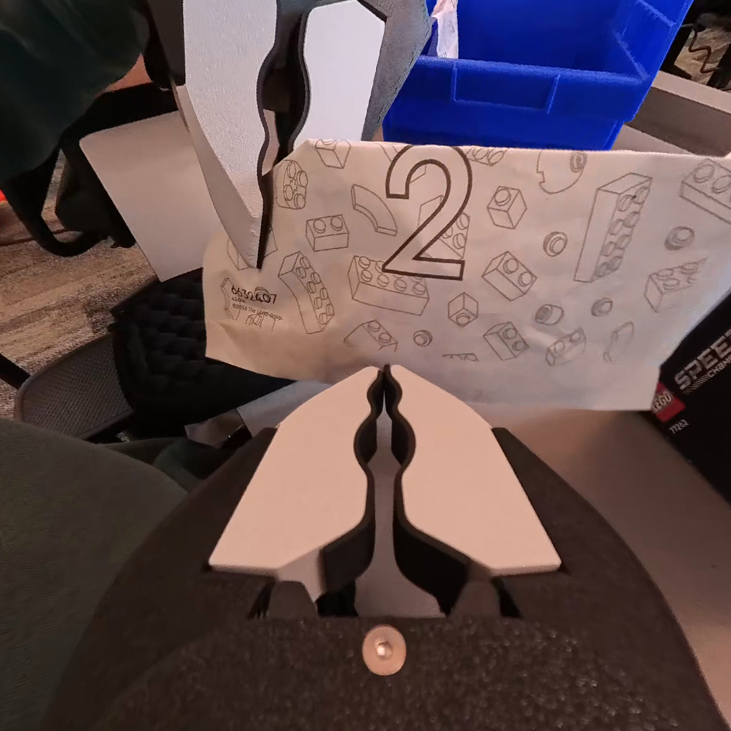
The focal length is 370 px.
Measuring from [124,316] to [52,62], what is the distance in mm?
136

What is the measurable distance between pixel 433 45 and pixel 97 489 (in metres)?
0.473

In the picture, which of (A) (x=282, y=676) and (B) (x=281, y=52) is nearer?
(A) (x=282, y=676)

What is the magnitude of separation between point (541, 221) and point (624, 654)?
0.106m

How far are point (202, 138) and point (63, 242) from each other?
0.997 metres

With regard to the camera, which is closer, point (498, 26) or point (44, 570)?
point (44, 570)

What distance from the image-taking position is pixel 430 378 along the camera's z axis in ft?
0.474

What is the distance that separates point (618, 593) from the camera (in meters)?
0.054

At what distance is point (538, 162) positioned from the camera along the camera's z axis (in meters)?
0.104

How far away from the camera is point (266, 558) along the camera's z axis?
6.3cm

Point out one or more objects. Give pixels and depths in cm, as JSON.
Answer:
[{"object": "blue bin", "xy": [538, 51], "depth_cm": 48.2}, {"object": "black chair", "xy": [90, 381], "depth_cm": 31.2}, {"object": "white paper bag", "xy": [515, 249], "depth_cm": 11.5}, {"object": "grey table", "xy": [609, 476], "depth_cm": 19.9}]

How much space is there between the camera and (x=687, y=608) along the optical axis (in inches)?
6.20

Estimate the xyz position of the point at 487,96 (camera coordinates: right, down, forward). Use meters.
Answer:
(0.099, -0.211, 0.305)

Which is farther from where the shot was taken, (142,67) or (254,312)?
(142,67)

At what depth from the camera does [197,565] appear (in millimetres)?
63

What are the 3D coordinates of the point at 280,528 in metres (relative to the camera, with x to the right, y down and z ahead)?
(-0.016, 0.032, 0.069)

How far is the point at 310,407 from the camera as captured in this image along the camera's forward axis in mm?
104

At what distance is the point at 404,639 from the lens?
0.048 meters
